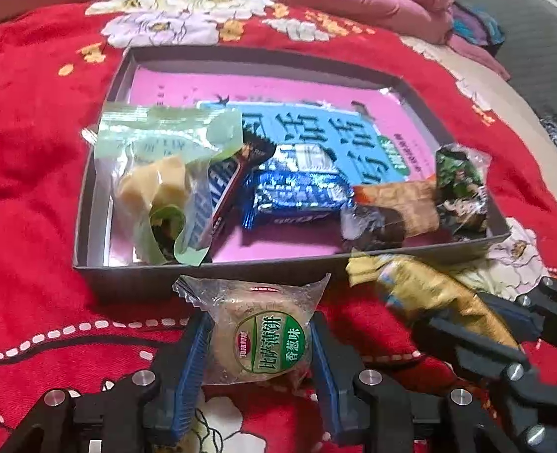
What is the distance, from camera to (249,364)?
0.099m

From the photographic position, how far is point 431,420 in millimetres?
62

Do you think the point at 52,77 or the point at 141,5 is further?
the point at 141,5

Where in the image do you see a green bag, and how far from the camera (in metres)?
[163, 168], 0.119 metres

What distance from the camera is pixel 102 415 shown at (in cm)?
5.9

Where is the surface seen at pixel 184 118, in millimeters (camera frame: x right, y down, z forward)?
(-49, -58, 151)

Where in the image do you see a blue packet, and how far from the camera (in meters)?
(296, 193), 0.169 meters

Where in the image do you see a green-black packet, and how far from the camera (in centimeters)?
[462, 188], 18.7 centimeters

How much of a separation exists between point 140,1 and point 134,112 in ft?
1.283

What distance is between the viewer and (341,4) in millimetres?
568

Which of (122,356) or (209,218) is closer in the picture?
(122,356)

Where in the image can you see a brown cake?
[395,208]

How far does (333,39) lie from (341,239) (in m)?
0.321

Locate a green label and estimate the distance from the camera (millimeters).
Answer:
(261, 332), 99 millimeters

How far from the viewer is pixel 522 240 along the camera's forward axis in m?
0.227

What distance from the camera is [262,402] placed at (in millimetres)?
122

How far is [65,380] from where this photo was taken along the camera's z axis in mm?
95

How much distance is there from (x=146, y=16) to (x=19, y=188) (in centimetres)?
28.8

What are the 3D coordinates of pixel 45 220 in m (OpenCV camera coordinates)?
(-0.136, -0.005, 0.142)

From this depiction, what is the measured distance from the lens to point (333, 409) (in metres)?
0.070

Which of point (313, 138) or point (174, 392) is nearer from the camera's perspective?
point (174, 392)

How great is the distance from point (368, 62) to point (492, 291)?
319 mm
